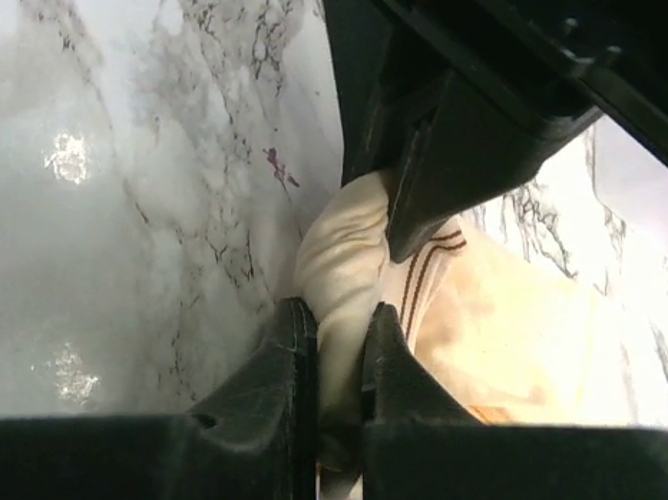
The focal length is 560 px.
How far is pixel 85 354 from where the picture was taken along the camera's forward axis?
129 millimetres

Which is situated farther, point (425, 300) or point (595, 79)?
point (425, 300)

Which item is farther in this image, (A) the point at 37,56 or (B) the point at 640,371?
(B) the point at 640,371

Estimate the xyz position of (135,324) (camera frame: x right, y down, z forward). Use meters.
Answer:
(-0.047, 0.018, 0.137)

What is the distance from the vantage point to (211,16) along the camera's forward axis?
17.3 centimetres

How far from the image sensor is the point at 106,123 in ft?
0.478

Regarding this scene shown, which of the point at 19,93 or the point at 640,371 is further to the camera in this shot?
the point at 640,371

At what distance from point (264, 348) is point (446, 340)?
0.267 feet

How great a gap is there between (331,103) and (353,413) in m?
0.113

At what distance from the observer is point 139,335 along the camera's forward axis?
0.136m

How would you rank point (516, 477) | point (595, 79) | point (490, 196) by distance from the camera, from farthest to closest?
point (490, 196) > point (595, 79) > point (516, 477)

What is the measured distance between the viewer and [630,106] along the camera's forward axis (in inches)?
2.94

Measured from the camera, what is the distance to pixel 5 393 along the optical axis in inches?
4.67

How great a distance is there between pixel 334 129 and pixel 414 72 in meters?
0.078

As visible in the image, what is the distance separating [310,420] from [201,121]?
99mm

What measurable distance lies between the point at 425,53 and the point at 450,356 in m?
0.096

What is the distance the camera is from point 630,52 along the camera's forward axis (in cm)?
7.2

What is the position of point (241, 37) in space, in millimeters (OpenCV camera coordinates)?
(-29, -67, 178)

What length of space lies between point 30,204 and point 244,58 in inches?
3.09

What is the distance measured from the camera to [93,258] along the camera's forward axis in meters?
0.135

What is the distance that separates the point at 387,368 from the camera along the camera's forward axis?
0.097m

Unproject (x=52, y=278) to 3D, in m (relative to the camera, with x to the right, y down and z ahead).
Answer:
(-0.063, 0.006, 0.129)

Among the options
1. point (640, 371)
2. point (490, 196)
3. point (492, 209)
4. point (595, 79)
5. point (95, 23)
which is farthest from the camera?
point (640, 371)
